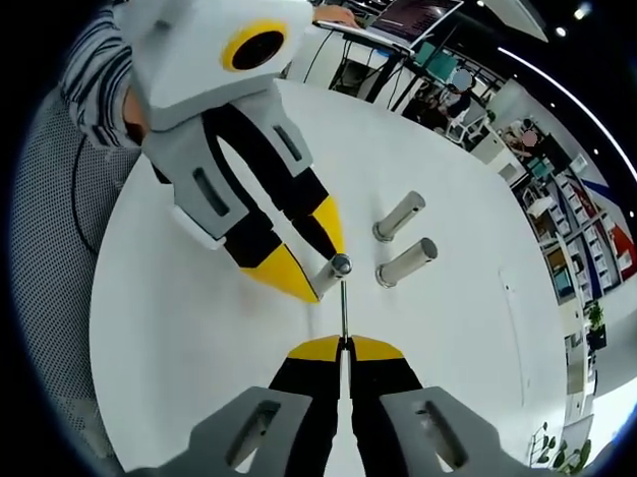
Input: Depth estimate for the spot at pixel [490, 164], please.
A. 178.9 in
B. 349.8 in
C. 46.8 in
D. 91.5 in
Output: D.
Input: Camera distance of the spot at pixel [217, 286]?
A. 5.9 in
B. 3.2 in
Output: A.
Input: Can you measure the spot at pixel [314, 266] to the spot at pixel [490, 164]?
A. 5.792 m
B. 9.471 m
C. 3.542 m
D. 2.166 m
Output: C.
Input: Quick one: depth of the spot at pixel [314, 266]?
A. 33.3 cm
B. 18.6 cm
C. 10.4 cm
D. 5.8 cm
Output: B.
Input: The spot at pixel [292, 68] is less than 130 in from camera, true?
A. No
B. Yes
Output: B.
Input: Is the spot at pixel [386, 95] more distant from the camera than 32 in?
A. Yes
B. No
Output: A.
